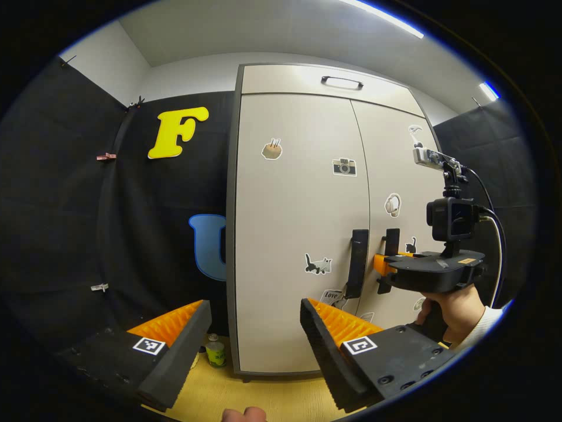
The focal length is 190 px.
So how far away from us is the surface at column 182, row 80 in this picture?
I'd estimate 76.9 centimeters.
So how far away from us is the surface at column 295, row 143 in this picture?
I'd estimate 34.7 centimeters.
So how far away from us is the surface at column 163, row 156 in this picture?
I'd estimate 68.7 centimeters.
So how far away from us is the surface at column 104, row 140 in this picture?
I'd estimate 53.7 centimeters.
So how far away from us is the surface at column 357, row 182 in this picture?
I'd estimate 34.7 centimeters.
So how far away from us is the surface at column 163, row 125 in this picture?
I'd estimate 69.7 centimeters.
Determine the distance from the surface at column 163, row 156 to the surface at column 161, row 148.
Roughly 5.0 centimeters.
